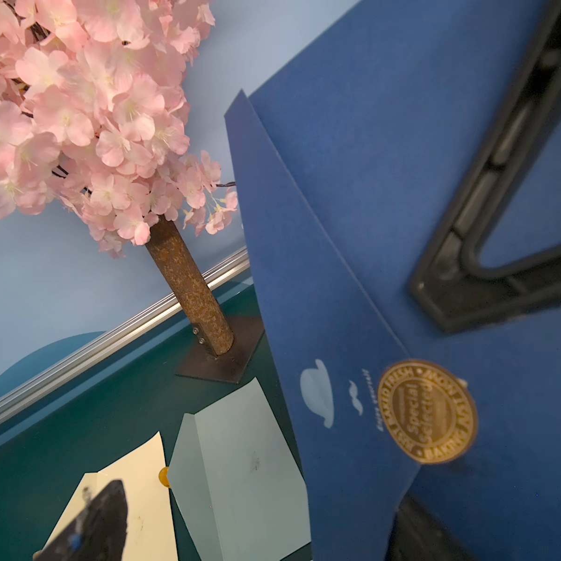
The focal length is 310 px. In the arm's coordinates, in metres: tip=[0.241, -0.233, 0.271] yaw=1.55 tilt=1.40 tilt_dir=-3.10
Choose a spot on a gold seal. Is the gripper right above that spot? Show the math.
Gold seal: at (427, 413)
Where the gripper would land: below the picture
Error right in the picture ≈ 0.050 m
Error up in the picture ≈ -0.003 m
Picture right, in the arm's axes = (cos(yaw), sin(yaw)) = (cos(1.55), sin(1.55)) = (0.021, 1.000)
Picture up, in the arm's axes = (-sin(yaw), cos(yaw)) = (-1.000, 0.021)
Move = error right × picture right + error up × picture up = 0.050 × (0.021, 1.000) + (-0.003) × (-1.000, 0.021) = (0.004, 0.050) m
Goal = tip + move = (0.241, -0.233) + (0.004, 0.050) = (0.245, -0.183) m
Distance to move = √(0.004² + 0.050²) = 0.050 m
Lined up (within 0.02 m)? 0.050 ≥ 0.02, so no
